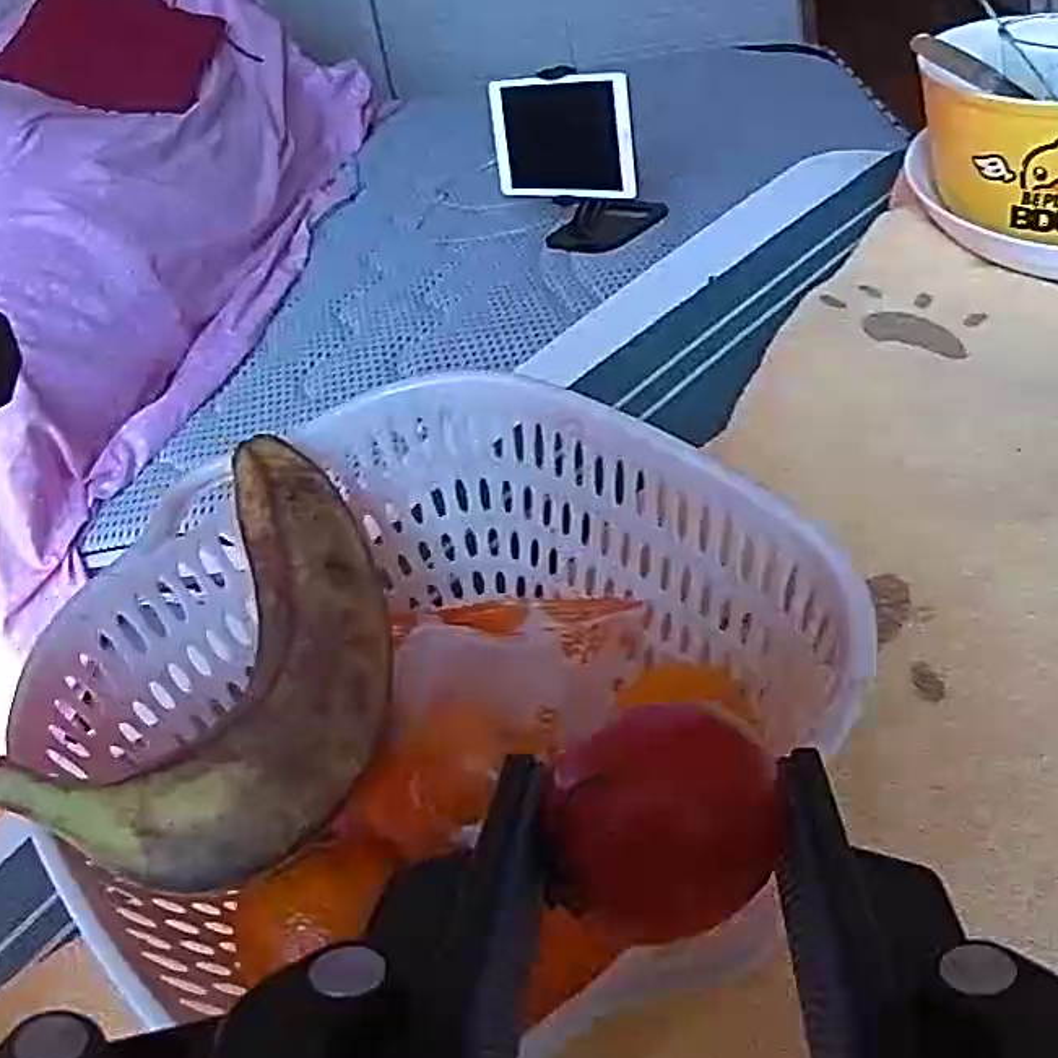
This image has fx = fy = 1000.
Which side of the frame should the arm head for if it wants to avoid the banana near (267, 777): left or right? Right.
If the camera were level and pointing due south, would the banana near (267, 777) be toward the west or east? East.
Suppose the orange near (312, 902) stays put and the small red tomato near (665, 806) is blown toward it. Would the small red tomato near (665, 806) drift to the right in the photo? No.
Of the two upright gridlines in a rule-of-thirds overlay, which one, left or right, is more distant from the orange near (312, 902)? Right.
